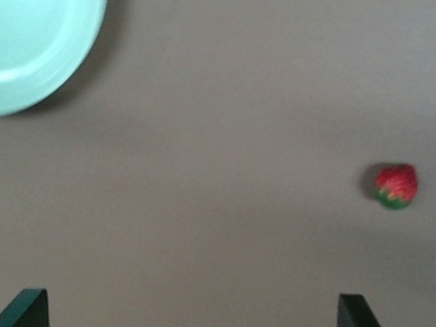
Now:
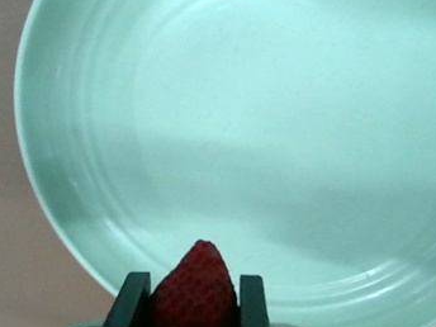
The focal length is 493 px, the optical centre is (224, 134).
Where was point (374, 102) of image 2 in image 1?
out of view
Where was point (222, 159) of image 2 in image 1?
out of view
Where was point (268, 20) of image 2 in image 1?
out of view
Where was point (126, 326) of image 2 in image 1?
on the gripper
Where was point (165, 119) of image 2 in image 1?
out of view
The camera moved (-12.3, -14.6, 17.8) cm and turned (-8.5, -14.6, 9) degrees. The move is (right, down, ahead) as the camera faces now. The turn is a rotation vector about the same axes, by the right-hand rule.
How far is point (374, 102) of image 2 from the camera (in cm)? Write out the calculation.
In image 1: out of view, so can't triangulate
Estimated depth ≈ 18.3 cm
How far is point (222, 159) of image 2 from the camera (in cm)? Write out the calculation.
In image 1: out of view, so can't triangulate
Estimated depth ≈ 20.8 cm
